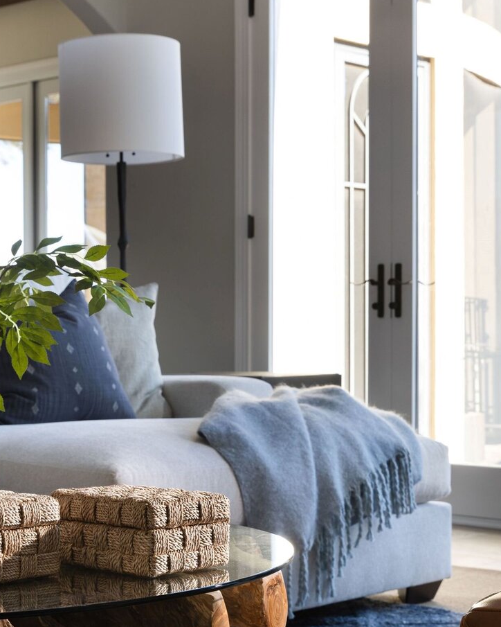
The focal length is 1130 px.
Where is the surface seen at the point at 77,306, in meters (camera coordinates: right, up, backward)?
(-0.46, 0.02, -3.06)

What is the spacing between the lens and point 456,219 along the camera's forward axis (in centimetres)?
446

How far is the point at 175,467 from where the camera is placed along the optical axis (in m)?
2.38

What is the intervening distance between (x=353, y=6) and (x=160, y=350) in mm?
1800

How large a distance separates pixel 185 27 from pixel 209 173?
70cm

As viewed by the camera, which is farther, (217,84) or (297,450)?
(217,84)

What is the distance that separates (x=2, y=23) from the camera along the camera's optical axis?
700cm

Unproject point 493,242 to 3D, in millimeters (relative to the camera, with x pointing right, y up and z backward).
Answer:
(930, 273, -4353)

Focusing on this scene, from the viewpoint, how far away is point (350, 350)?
15.4 ft

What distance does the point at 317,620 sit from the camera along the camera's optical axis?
9.08 ft

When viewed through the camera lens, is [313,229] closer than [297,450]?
No

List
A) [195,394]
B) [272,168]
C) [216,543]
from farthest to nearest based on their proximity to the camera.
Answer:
1. [272,168]
2. [195,394]
3. [216,543]

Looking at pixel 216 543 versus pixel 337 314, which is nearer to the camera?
pixel 216 543

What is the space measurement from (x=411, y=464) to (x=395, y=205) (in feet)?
6.56

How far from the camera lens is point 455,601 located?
2980mm

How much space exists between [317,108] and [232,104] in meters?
0.47

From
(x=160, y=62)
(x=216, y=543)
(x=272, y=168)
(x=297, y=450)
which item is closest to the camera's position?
(x=216, y=543)

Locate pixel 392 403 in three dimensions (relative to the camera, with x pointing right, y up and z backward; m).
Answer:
(0.58, -0.37, -4.60)

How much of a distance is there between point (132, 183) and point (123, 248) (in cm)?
109

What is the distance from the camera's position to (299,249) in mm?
4907

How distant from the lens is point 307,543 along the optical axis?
2.52 metres

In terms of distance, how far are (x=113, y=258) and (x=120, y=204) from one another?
133cm

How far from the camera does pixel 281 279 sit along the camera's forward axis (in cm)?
499
